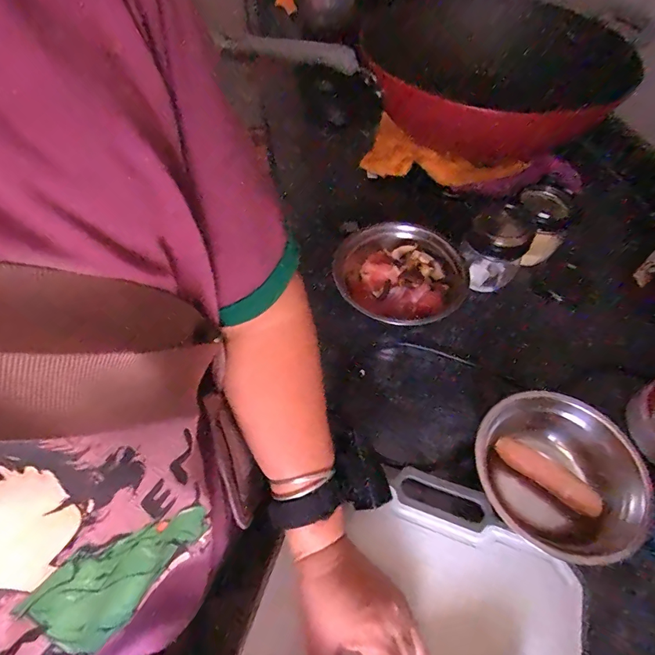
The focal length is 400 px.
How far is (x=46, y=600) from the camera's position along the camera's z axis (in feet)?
0.506

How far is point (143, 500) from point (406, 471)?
0.284 meters

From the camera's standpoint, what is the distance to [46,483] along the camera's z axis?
0.133 meters

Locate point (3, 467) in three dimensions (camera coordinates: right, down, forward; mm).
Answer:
(-101, 44, 125)

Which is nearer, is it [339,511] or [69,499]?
[69,499]

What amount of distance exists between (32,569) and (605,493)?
0.422m

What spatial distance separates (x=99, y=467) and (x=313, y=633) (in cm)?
23.3

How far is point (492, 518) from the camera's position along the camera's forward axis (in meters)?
0.365

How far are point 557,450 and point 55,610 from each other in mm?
406

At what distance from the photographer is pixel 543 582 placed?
1.111ft

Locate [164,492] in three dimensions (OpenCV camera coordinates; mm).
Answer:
(-72, 73, 178)

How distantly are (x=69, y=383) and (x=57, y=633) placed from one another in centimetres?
12.1

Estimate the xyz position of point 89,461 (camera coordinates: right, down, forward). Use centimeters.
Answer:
(-8.5, 4.8, 14.2)

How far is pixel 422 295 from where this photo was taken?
1.596ft

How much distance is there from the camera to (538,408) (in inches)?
15.53

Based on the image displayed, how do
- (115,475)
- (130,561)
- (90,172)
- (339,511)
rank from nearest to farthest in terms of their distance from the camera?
(90,172) → (115,475) → (130,561) → (339,511)

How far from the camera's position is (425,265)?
50.1 cm

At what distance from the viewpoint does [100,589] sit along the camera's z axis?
0.574ft

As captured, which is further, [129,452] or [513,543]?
[513,543]

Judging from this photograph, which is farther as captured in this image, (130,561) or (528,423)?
(528,423)

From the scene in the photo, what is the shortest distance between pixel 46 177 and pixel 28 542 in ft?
0.388

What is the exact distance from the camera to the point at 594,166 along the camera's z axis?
42.9 cm

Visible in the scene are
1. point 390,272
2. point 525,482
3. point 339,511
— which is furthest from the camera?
point 390,272
